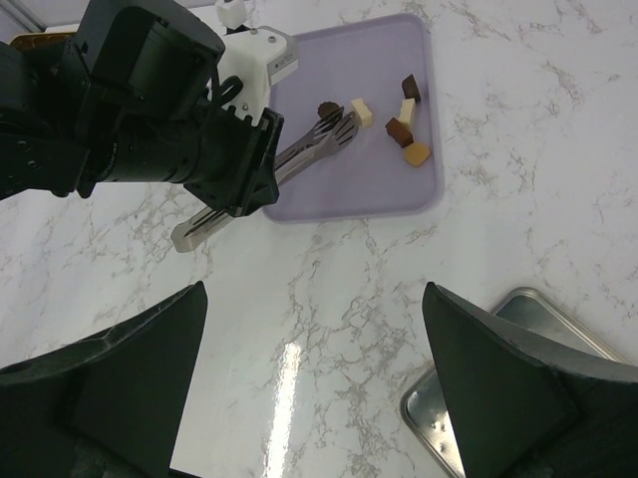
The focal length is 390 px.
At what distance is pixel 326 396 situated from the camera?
1.354ft

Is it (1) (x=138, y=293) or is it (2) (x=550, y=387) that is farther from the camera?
(1) (x=138, y=293)

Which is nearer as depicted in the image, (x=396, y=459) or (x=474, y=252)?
(x=396, y=459)

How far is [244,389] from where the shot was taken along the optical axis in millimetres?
439

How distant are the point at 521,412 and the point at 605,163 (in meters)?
0.447

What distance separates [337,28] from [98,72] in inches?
17.78

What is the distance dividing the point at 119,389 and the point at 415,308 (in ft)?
1.205

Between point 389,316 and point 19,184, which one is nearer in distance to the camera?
point 19,184

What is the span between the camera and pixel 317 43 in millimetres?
580

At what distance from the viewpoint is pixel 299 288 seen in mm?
462

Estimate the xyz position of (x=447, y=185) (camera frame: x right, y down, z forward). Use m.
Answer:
(0.152, -0.064, 0.454)

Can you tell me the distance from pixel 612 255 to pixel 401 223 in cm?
21.2

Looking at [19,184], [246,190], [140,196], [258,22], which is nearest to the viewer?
[19,184]

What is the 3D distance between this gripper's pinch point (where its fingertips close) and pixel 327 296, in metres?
0.304

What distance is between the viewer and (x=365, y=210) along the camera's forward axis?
1.539ft

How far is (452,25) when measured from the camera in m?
0.529

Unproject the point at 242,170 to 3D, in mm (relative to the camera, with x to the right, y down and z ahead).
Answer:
(-65, -60, 337)

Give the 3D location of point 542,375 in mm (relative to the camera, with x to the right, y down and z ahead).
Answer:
(41, 25, 70)

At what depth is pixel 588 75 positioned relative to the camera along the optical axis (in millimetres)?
453

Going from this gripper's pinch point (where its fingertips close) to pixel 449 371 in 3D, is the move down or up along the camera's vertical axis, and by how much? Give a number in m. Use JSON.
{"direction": "down", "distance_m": 0.020}

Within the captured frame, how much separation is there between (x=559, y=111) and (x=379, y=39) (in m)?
0.258

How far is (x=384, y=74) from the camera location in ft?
1.734

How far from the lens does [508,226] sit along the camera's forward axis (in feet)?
1.378

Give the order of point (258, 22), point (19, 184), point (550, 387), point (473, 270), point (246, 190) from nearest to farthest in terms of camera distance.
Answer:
point (550, 387) → point (19, 184) → point (246, 190) → point (473, 270) → point (258, 22)

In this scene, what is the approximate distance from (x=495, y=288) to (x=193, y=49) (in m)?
0.353

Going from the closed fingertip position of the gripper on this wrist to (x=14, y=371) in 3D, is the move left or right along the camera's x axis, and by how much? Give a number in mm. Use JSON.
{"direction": "left", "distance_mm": 53}

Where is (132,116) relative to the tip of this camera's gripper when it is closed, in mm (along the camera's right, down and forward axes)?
(-114, -98, 92)
